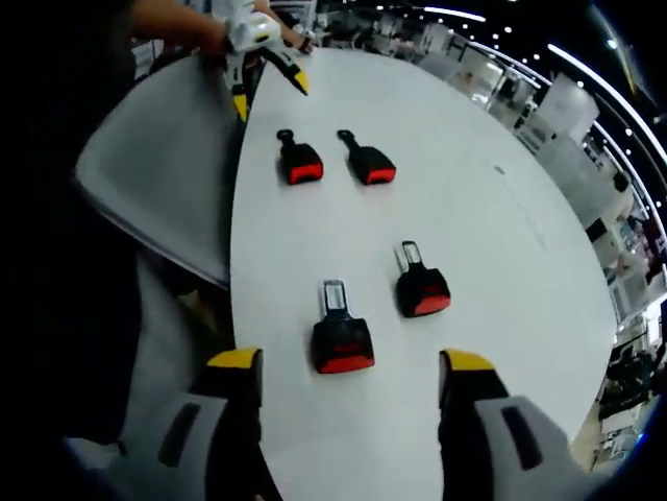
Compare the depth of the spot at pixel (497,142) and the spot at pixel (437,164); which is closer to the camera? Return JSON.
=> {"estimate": "spot at pixel (437,164)"}
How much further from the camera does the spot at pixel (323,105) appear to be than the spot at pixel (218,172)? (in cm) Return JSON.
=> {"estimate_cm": 15.9}
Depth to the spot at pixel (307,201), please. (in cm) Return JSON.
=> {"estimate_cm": 27.3}
